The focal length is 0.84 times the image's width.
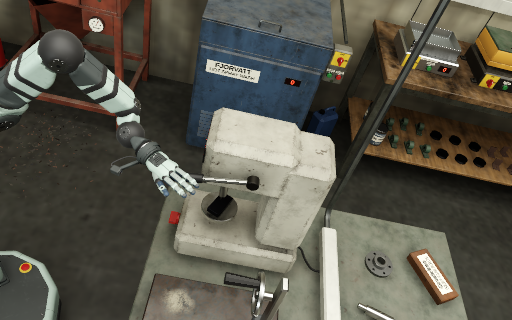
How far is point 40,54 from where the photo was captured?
2.959ft

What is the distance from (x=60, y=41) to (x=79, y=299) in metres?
1.52

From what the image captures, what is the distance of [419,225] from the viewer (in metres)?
2.83

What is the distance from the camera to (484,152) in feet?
10.05

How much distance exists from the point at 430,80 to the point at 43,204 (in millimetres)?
2235

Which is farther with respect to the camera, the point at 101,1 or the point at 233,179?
the point at 101,1

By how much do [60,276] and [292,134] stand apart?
1582 mm

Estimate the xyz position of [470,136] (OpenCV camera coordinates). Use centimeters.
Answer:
(157.0, -17.2, 316.1)

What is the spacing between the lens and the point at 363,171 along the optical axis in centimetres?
306.2

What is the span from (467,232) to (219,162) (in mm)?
2412

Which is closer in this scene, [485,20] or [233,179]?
[233,179]

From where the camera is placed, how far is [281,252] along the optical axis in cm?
129.4

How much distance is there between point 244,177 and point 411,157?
2070 mm

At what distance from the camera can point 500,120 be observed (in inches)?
130.15

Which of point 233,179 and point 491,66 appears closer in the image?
point 233,179

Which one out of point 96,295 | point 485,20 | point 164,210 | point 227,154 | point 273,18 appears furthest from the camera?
point 485,20

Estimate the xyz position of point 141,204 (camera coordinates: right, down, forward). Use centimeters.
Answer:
(-65.7, 25.5, 247.7)

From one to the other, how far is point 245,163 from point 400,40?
1846 millimetres

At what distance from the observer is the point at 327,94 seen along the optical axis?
3274 mm

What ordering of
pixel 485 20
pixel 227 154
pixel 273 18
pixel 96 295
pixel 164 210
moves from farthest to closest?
pixel 485 20 > pixel 273 18 > pixel 96 295 > pixel 164 210 > pixel 227 154

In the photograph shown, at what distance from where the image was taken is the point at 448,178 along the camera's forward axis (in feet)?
10.52

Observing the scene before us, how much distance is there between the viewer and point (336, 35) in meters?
2.92

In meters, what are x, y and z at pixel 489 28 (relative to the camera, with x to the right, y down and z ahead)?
(1.358, -0.765, 2.513)
